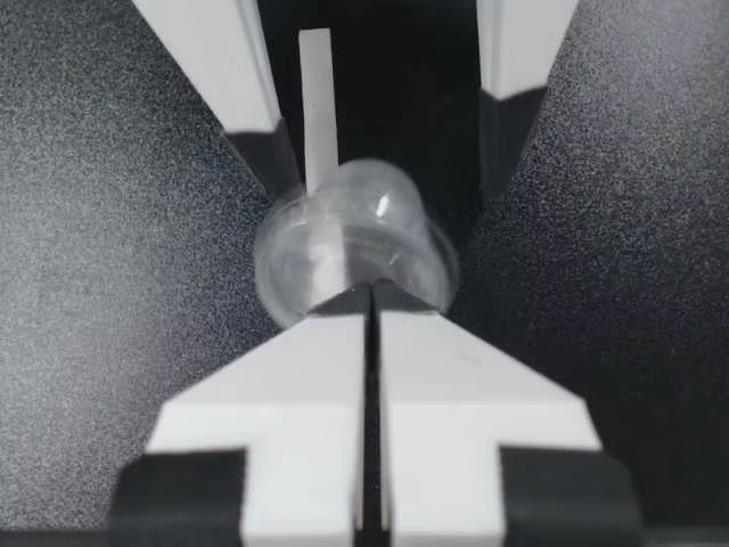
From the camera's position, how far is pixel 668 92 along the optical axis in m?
0.20

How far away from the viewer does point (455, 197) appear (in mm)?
194

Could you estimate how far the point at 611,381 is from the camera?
7.28 inches

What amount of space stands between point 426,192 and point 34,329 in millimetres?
111

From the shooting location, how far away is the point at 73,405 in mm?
190

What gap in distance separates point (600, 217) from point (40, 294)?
0.496ft

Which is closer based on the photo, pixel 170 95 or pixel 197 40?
pixel 197 40

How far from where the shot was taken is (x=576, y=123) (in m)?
0.20

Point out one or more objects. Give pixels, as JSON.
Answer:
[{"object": "cup", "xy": [352, 244]}]

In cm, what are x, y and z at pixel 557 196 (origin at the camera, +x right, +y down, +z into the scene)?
(5.2, -2.3, 19.3)

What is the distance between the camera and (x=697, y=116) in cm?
19.5

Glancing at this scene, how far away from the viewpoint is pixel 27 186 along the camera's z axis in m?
0.20

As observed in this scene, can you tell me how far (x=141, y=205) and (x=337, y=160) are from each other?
5.5 centimetres

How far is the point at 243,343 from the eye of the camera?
190mm

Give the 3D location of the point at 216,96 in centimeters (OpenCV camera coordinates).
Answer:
(-2.6, -3.3, 12.9)

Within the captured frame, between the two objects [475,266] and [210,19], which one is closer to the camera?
[210,19]
